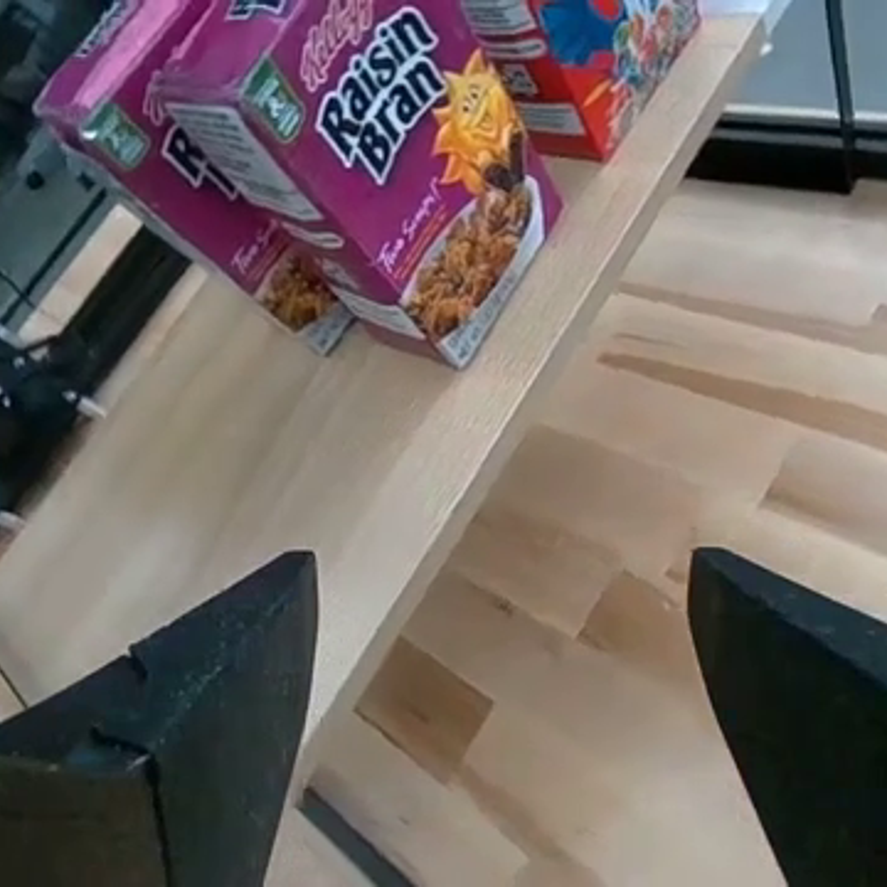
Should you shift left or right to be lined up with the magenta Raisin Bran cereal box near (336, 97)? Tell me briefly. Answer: Left, judging by the image.
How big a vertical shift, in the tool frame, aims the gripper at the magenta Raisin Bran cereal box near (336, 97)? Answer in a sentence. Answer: The magenta Raisin Bran cereal box near (336, 97) is 6.7 cm up.
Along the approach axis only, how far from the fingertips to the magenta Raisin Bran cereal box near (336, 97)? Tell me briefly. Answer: About 12.7 cm.
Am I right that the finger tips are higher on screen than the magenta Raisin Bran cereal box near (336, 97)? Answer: No.
